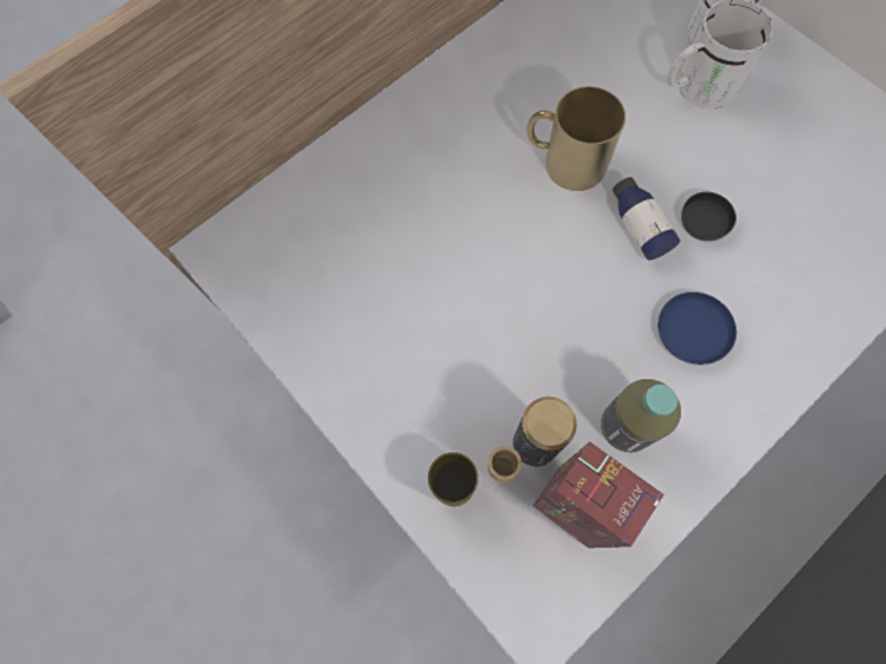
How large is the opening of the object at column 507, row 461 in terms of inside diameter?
approximately 0.028 meters
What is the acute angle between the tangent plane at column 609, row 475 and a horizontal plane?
approximately 0°
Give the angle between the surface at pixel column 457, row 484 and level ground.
approximately 0°
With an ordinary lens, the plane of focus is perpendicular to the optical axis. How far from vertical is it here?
approximately 71°
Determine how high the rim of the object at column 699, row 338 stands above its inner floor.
approximately 0.011 meters
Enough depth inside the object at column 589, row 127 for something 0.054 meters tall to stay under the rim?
yes
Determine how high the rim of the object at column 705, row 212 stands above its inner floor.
approximately 0.013 meters
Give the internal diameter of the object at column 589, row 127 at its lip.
approximately 0.080 meters
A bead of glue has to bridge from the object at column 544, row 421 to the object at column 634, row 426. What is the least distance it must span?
approximately 0.053 meters
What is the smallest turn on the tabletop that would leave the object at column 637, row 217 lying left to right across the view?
approximately 66°
